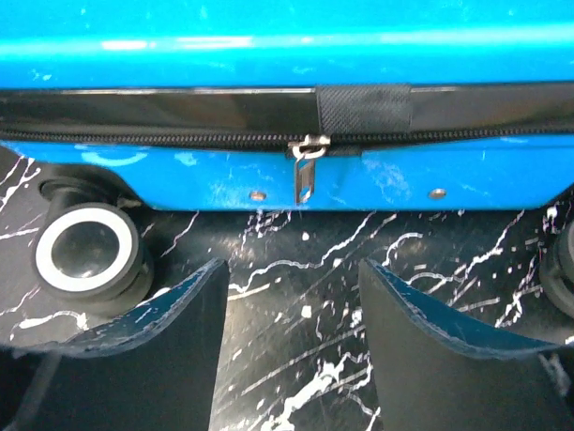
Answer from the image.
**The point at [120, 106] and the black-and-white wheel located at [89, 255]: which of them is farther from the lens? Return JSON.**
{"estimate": "black-and-white wheel located at [89, 255]"}

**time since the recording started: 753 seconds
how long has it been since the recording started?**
it's been 753 seconds since the recording started.

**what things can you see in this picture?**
there's a shiny blue suitcase with a zipper and wheels, a black marbled floor with white veins, and two dark gripper fingers.

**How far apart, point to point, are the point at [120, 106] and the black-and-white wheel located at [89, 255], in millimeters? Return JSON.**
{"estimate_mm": 99}

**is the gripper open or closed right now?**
it's open

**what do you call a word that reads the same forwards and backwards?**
a palindrome

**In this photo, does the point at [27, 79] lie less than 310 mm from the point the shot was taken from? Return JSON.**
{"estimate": true}

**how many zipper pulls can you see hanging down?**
there's one zipper pull.

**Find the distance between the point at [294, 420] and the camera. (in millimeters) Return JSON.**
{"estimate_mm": 196}

